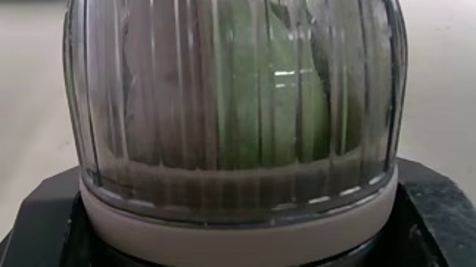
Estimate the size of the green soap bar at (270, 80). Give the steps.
Actual span ≈ 1.7 cm
Edges: (268, 6), (273, 166)
Span in the image = √((273 - 268)² + (166 - 6)²) = 160 px
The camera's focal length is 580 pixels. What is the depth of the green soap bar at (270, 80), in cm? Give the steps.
Depth = focal length × actual span / span in the image = 580 × 1.7 / 160 = 6.2 cm
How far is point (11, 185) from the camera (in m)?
0.226
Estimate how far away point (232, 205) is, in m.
0.063
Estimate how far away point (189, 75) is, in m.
0.060
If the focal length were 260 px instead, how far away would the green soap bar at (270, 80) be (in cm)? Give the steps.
Depth = focal length × actual span / span in the image = 260 × 1.7 / 160 = 2.8 cm
